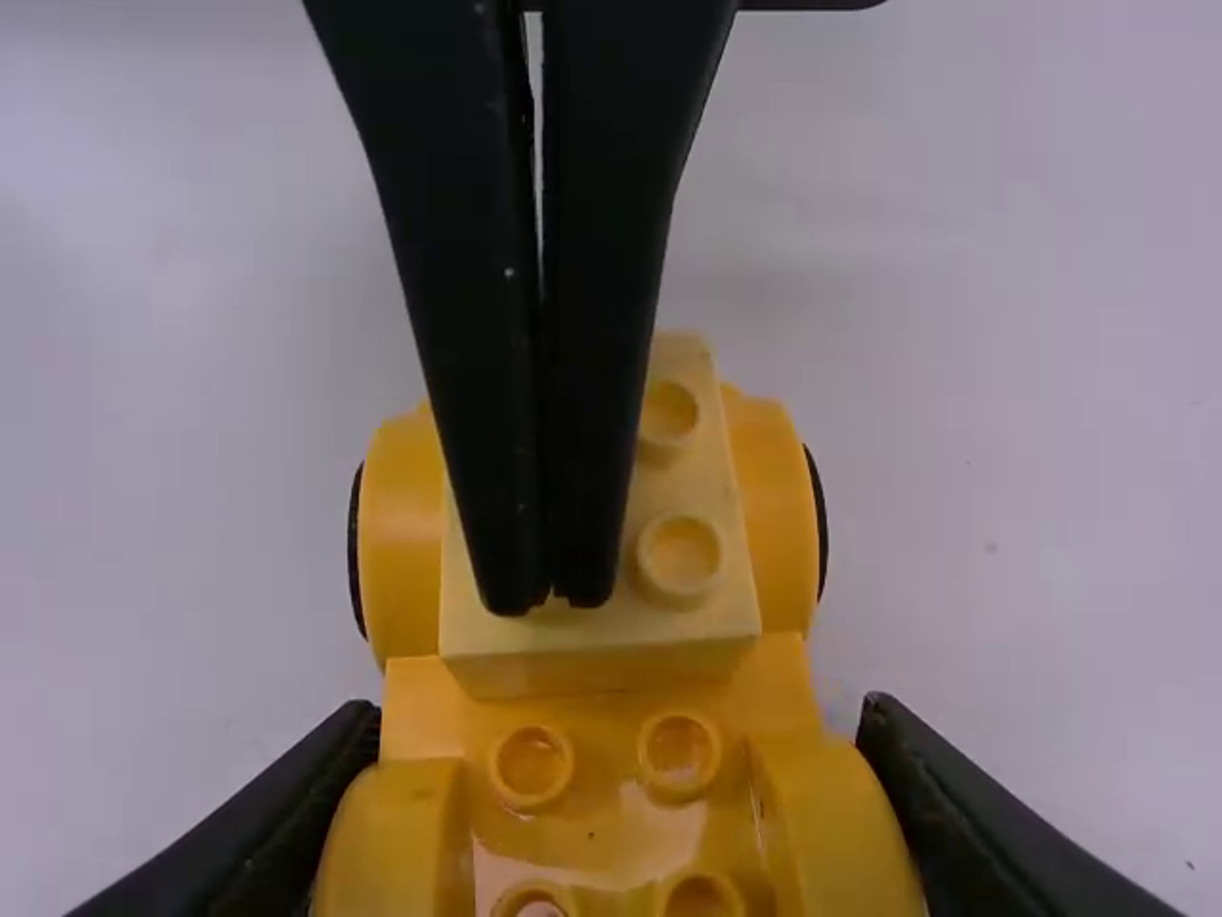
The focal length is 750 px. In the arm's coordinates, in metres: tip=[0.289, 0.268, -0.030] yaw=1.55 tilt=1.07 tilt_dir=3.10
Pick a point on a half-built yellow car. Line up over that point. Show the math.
Half-built yellow car: at (596, 841)
Where the gripper would land: (618, 742)
Offset right in the image ≈ -0.003 m
Offset up in the image ≈ -0.013 m
Image right, in the arm's axes = (cos(yaw), sin(yaw)) = (cos(1.55), sin(1.55)) = (0.021, 1.000)
Image up, in the arm's axes = (-sin(yaw), cos(yaw)) = (-1.000, 0.021)
Move = offset right · image right + offset up · image up = -0.003 · (0.021, 1.000) + (-0.013) · (-1.000, 0.021) = (0.013, -0.003) m
Goal = tip + move = (0.289, 0.268) + (0.013, -0.003) = (0.302, 0.265) m
Length of the move = √(0.013² + (-0.003)²) = 0.013 m
Lined up already (within 0.02 m)? 0.013 < 0.02, so yes
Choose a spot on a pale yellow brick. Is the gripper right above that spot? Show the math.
Pale yellow brick: at (650, 621)
Where the gripper would land: (618, 742)
Offset right in the image ≈ 0.003 m
Offset up in the image ≈ 0.005 m
Image right, in the arm's axes = (cos(yaw), sin(yaw)) = (cos(1.55), sin(1.55)) = (0.021, 1.000)
Image up, in the arm's axes = (-sin(yaw), cos(yaw)) = (-1.000, 0.021)
Move = offset right · image right + offset up · image up = 0.003 · (0.021, 1.000) + 0.005 · (-1.000, 0.021) = (-0.005, 0.003) m
Goal = tip + move = (0.289, 0.268) + (-0.005, 0.003) = (0.284, 0.271) m
Length of the move = √((-0.005)² + 0.003²) = 0.006 m
Lined up (within 0.02 m)? 0.006 < 0.02, so yes
